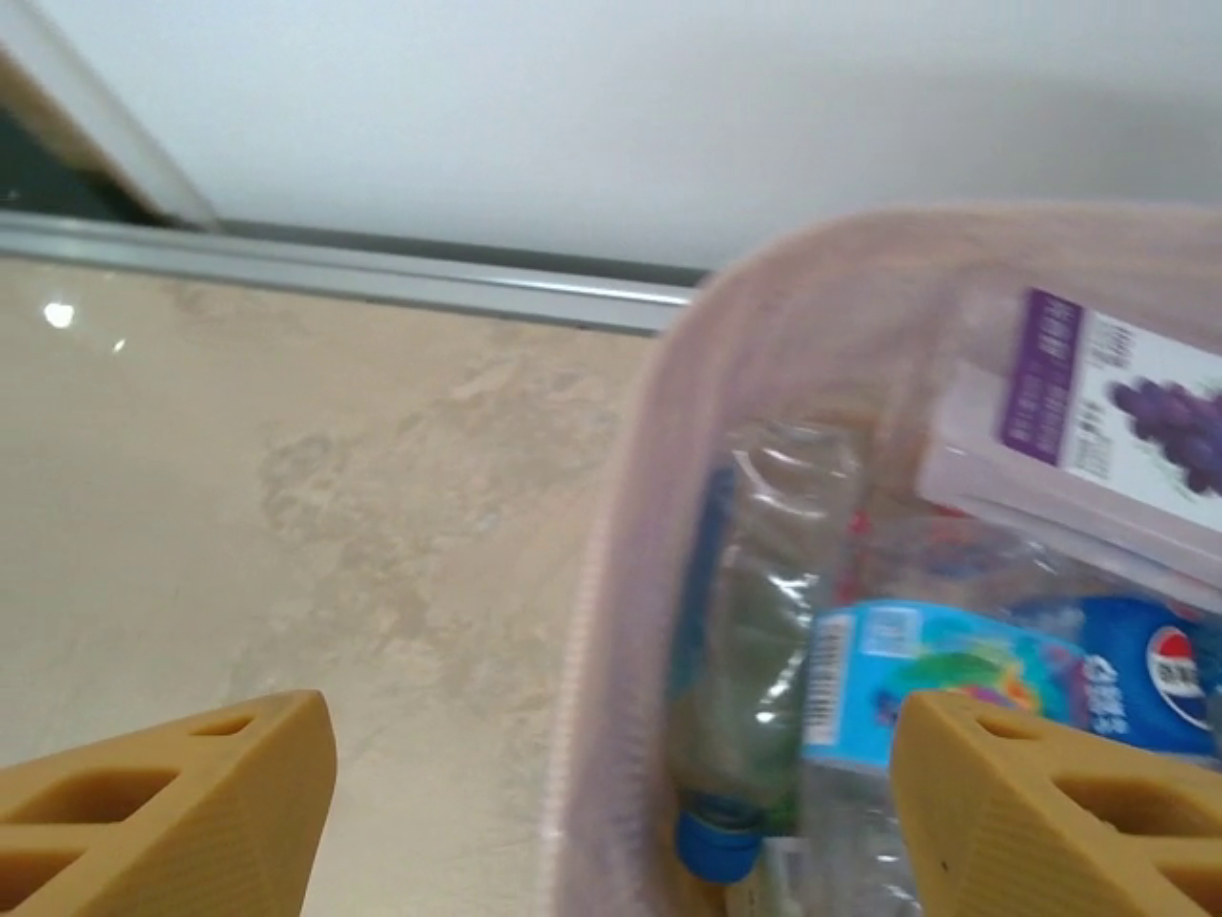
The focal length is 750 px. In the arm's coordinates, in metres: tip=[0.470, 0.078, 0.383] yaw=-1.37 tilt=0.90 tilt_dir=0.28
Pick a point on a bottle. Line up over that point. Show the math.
Bottle: at (770, 553)
Spot straight below the gripper: (666, 773)
Gap right in the picture ~ 0.037 m
Gap up in the picture ~ 0.067 m
Picture right, in the arm's axes = (cos(yaw), sin(yaw)) = (cos(-1.37), sin(-1.37)) = (0.199, -0.980)
Picture up, in the arm's axes = (-sin(yaw), cos(yaw)) = (0.980, 0.199)
Move = gap right * picture right + gap up * picture up = 0.037 * (0.199, -0.980) + 0.067 * (0.980, 0.199) = (0.073, -0.023) m
Target = tip + move = (0.470, 0.078) + (0.073, -0.023) = (0.543, 0.055) m
Length of the move = sqrt(0.073**2 + (-0.023)**2) = 0.077 m
Lined up already (within 0.02 m)? 0.077 >= 0.02, so no
